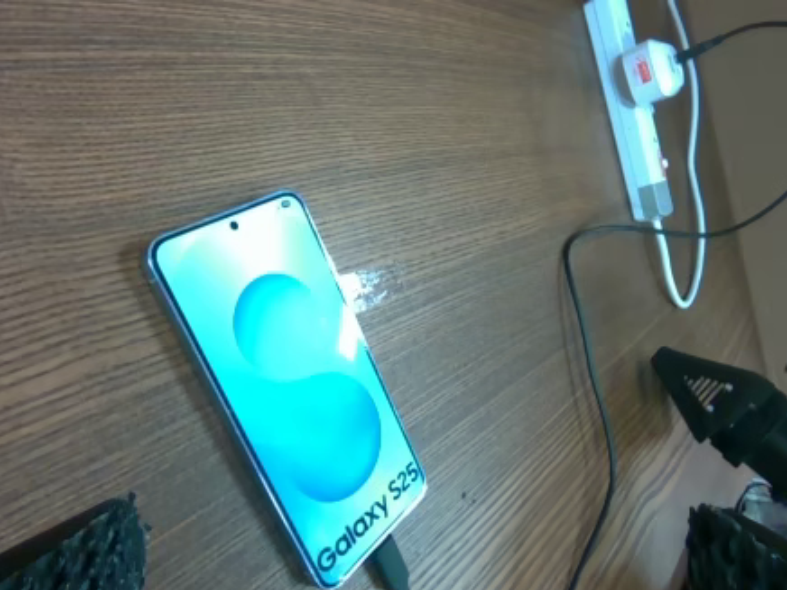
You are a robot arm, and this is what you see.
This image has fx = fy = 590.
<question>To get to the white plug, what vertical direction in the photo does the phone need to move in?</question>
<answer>up</answer>
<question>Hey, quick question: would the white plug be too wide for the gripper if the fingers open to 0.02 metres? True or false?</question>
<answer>true</answer>
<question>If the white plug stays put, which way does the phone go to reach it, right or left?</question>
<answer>right</answer>
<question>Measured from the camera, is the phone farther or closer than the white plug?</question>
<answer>closer</answer>
